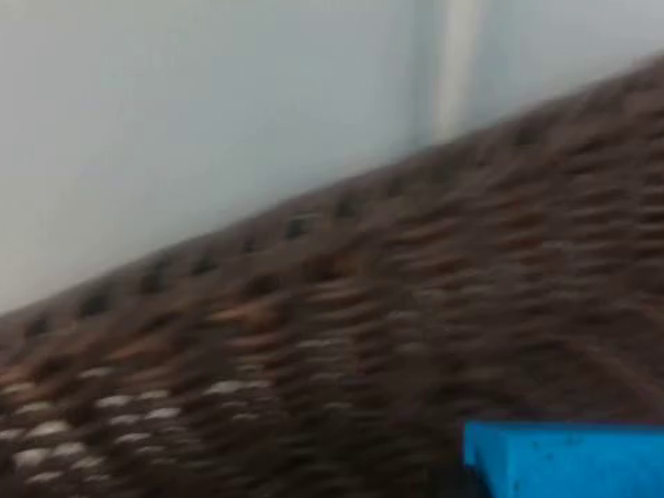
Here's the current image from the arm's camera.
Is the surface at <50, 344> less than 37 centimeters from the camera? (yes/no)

yes

